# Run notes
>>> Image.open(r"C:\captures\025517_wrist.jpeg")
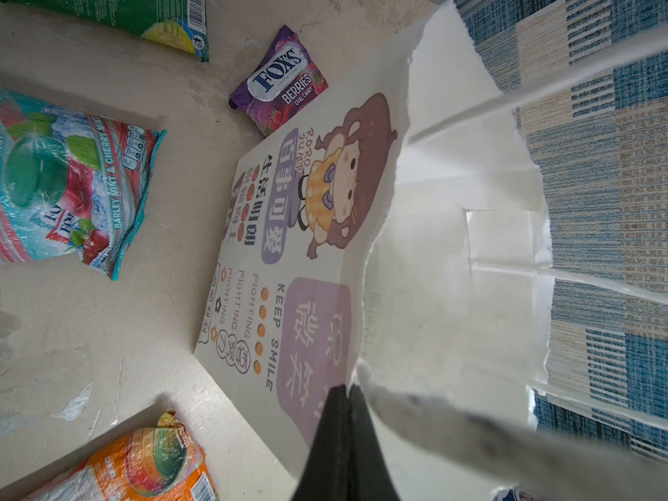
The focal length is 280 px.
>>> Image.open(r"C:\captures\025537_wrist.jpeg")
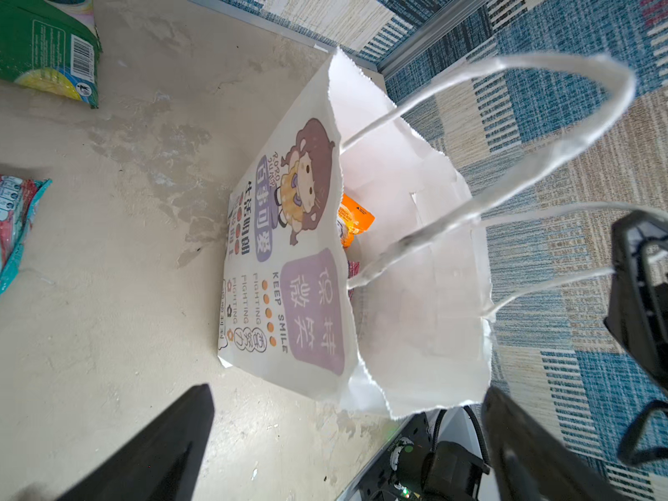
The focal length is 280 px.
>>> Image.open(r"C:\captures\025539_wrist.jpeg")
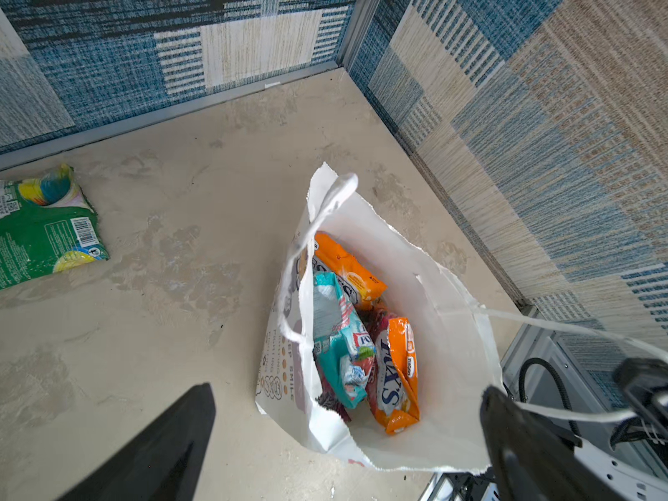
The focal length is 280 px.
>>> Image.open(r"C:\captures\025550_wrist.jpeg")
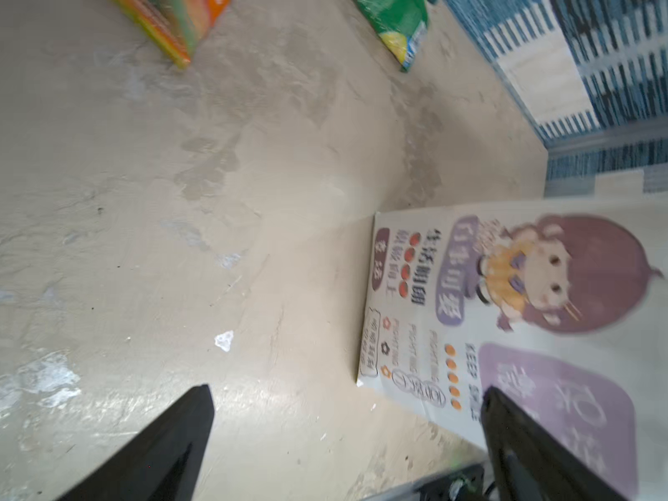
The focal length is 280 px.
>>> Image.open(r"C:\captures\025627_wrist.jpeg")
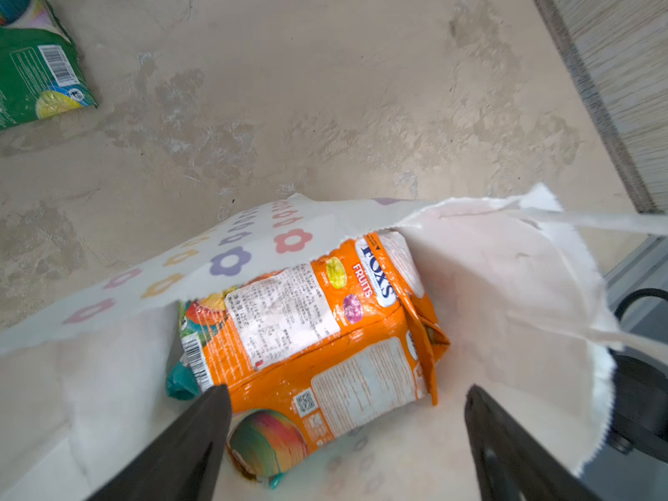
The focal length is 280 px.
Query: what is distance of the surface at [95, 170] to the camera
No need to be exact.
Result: 0.32 m
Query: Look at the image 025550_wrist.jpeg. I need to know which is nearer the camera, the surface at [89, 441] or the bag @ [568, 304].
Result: the bag @ [568, 304]
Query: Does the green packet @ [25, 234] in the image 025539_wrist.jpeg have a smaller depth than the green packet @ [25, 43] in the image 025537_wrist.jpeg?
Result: no
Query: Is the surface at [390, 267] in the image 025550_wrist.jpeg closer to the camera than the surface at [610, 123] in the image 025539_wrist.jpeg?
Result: yes
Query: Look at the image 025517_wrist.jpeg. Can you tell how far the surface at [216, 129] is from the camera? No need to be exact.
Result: 0.32 m
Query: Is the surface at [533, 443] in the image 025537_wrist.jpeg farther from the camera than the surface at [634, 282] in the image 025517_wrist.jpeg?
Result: no
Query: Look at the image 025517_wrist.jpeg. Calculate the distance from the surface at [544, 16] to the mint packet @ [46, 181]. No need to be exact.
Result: 0.80 m
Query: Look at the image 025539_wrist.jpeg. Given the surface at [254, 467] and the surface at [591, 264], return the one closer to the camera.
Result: the surface at [254, 467]
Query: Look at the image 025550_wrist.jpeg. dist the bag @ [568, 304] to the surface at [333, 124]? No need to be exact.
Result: 0.27 m
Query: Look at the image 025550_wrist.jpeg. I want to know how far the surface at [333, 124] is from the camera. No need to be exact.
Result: 0.32 m
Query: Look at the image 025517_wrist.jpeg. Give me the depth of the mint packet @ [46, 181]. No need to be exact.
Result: 0.21 m
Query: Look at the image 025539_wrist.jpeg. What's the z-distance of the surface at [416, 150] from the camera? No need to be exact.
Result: 0.69 m
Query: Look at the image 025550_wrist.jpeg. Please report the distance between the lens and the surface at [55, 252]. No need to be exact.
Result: 0.20 m
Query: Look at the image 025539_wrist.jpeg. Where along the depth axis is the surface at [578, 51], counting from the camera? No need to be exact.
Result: 0.39 m
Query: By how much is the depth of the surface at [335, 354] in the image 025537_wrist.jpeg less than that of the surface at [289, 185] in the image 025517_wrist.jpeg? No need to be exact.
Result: 0.03 m
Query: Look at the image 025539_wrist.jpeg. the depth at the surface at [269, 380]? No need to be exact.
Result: 0.32 m
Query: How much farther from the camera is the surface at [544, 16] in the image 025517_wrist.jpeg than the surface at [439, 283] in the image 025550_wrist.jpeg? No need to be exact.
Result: 0.28 m
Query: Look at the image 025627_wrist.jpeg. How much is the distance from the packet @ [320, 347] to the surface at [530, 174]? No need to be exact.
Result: 0.41 m
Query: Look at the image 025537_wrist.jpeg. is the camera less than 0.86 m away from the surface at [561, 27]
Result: yes
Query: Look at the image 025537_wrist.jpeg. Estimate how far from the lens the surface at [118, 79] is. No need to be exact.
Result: 0.33 m
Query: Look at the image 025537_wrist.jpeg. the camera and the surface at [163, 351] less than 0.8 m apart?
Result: yes
